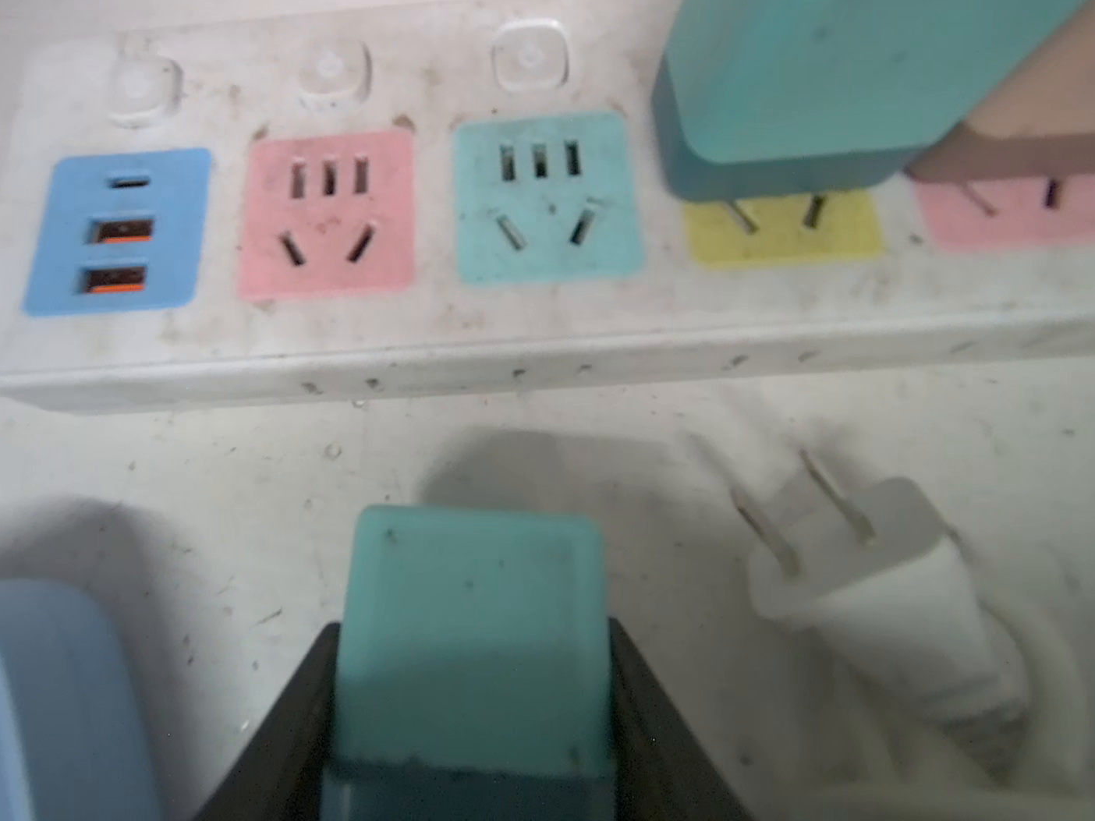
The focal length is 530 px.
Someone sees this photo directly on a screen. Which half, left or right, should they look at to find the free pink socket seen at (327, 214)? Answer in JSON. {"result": "left"}
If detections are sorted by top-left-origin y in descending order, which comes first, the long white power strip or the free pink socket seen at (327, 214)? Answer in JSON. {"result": "the long white power strip"}
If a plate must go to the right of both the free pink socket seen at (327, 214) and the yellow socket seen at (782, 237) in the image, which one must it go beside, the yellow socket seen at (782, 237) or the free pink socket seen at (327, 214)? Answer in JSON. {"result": "the yellow socket"}
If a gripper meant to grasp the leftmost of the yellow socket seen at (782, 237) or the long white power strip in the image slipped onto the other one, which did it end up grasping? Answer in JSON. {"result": "the yellow socket"}
